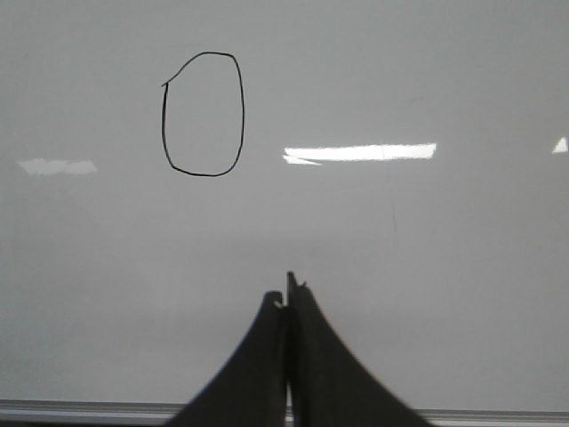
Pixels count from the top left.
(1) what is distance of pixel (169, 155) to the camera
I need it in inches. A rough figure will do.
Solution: 14 in
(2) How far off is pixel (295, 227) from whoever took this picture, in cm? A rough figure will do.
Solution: 36 cm
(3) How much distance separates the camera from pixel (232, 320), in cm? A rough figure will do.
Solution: 36 cm
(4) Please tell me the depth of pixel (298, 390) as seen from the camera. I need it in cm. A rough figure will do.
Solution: 8 cm
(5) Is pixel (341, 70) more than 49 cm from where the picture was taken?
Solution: no
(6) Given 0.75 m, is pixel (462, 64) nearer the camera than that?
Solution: yes
